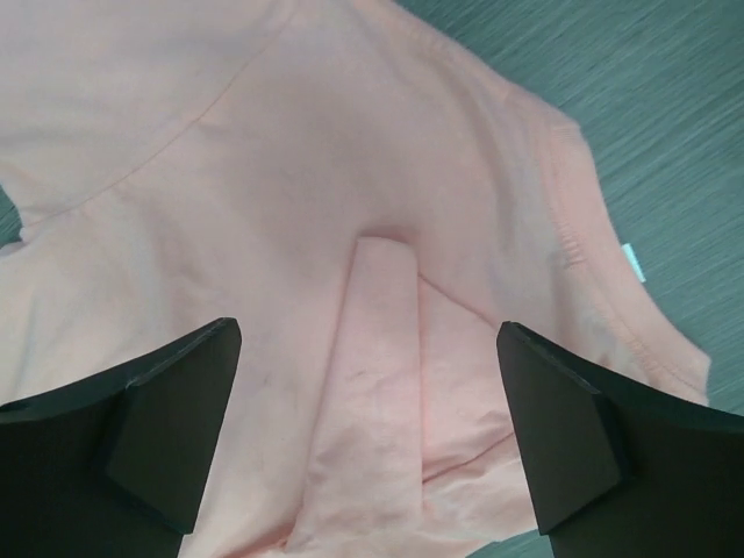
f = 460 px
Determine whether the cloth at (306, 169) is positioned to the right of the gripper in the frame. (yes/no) No
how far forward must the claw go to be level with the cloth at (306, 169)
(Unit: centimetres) 12.3 cm along the approach axis.
